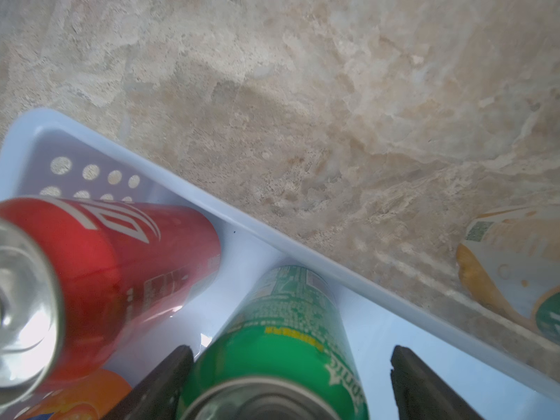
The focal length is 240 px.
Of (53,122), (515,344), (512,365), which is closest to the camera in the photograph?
(512,365)

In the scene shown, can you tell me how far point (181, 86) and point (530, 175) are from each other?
0.260 metres

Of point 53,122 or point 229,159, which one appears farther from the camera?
point 229,159

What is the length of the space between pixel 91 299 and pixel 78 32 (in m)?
0.226

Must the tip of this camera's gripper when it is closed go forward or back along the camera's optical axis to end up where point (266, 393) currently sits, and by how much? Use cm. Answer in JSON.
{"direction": "back", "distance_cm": 3.3}

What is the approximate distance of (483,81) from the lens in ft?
0.529

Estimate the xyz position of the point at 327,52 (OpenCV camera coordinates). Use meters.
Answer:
(0.035, -0.106, 0.176)

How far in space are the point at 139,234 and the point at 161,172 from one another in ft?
0.089

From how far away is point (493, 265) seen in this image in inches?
4.78

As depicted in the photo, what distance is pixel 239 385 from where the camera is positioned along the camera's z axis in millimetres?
60

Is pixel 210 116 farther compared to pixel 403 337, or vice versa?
pixel 210 116

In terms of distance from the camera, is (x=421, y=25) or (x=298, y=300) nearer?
(x=298, y=300)

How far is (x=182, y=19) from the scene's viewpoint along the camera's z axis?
0.631 feet

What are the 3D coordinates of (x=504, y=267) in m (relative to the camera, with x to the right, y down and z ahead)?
(0.115, 0.028, 0.114)

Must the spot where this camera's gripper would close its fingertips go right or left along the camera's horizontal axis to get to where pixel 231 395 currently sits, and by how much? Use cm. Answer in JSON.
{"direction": "left", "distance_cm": 1.8}

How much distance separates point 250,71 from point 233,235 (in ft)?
0.379

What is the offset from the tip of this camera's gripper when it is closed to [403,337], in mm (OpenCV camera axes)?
(85, 31, 71)

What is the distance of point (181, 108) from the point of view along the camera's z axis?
0.191 m

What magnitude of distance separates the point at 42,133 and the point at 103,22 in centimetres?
14.6

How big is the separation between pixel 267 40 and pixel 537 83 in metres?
0.190

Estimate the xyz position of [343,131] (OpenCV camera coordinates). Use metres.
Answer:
(0.047, -0.053, 0.174)

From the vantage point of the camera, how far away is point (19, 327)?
2.86 inches

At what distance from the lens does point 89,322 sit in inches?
3.08

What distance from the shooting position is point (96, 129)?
20.1cm

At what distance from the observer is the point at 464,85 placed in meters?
0.163

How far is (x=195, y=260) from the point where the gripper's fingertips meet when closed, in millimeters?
80

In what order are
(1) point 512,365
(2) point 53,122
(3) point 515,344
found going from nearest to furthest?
(1) point 512,365
(2) point 53,122
(3) point 515,344
